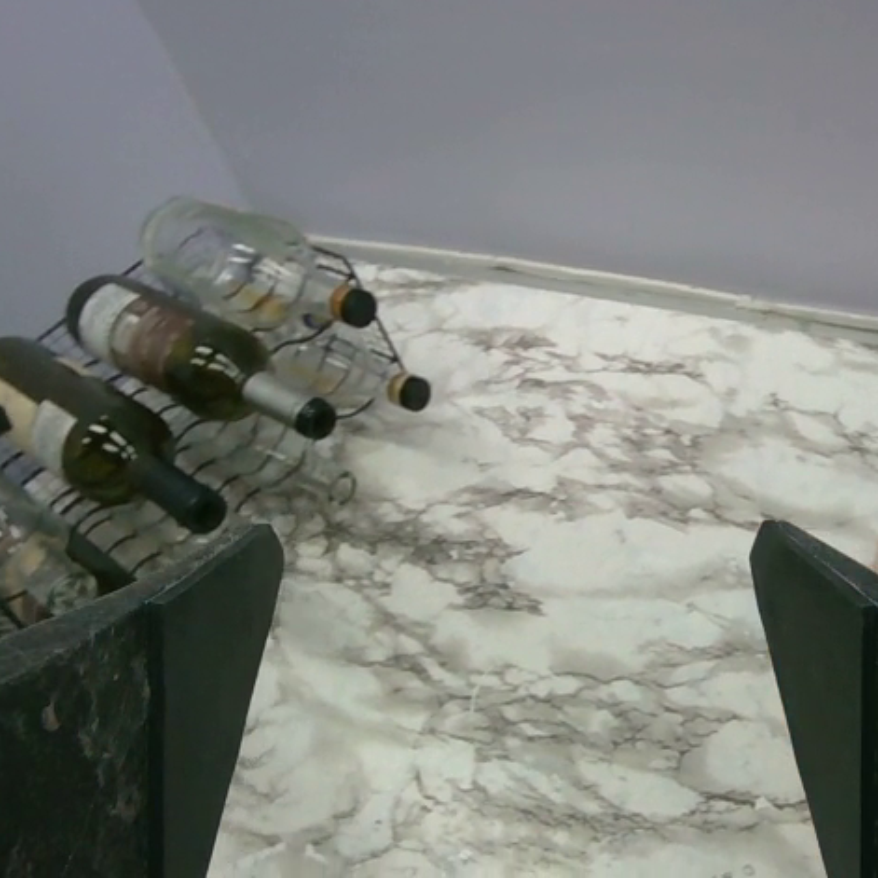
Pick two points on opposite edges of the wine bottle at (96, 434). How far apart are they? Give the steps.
True size ≈ 6.8 cm
Edge pixels: (68, 482), (121, 394)
Apparent size = √((121 − 68)² + (482 − 394)²) = 103 px
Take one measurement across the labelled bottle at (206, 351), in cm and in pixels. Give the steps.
True size ≈ 6.8 cm
Edge pixels: (183, 404), (221, 319)
Apparent size = √((221 − 183)² + (404 − 319)²) = 93 px
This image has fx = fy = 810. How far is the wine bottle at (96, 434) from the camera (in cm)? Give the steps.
Depth = focal length × true size ÷ apparent size = 810 × 6.8 ÷ 103 = 53.5 cm
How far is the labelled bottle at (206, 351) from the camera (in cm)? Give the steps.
Depth = focal length × true size ÷ apparent size = 810 × 6.8 ÷ 93 = 59.2 cm
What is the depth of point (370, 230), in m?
0.942
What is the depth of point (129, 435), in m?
0.544
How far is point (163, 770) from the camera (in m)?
0.103
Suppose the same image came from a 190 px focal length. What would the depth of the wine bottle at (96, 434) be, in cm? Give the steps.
Depth = focal length × true size ÷ apparent size = 190 × 6.8 ÷ 103 = 12.5 cm
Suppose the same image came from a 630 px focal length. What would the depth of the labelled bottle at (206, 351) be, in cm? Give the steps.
Depth = focal length × true size ÷ apparent size = 630 × 6.8 ÷ 93 = 46.1 cm
